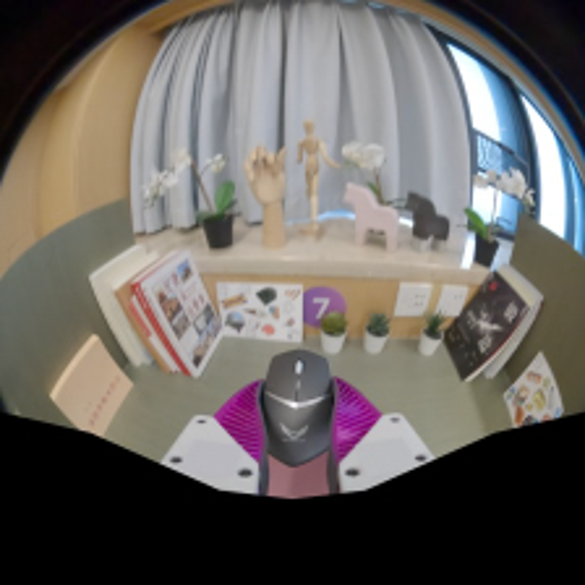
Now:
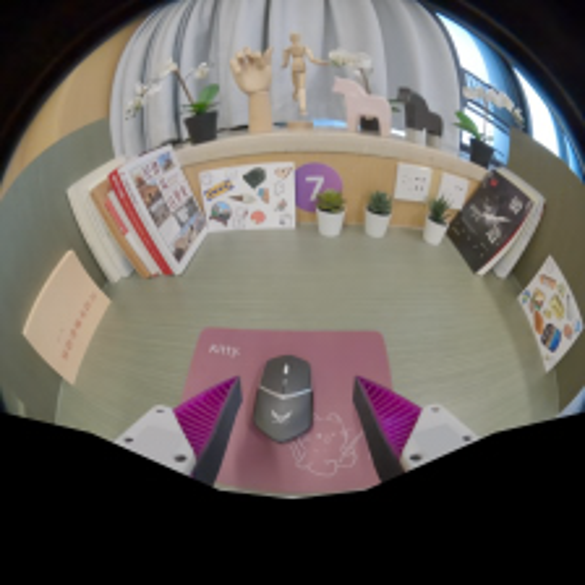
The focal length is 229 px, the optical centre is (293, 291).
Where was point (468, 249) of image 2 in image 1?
[460, 356]
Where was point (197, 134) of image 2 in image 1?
[214, 240]
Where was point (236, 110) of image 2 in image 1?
[252, 206]
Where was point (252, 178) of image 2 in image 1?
[264, 296]
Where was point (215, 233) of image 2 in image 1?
[229, 337]
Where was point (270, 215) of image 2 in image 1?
[279, 329]
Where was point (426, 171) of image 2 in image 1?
[427, 287]
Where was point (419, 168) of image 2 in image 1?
[420, 285]
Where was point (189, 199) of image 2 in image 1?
[206, 306]
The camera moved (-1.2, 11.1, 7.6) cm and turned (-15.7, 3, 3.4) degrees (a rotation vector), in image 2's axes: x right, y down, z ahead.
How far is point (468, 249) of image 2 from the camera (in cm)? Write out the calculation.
Same point in image 1: (460, 356)
Lens distortion: too large to triangulate
Depth by eye ≈ 40.7 cm
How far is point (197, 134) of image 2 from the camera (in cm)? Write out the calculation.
Same point in image 1: (214, 240)
Lens distortion: too large to triangulate
Depth by eye ≈ 40.6 cm
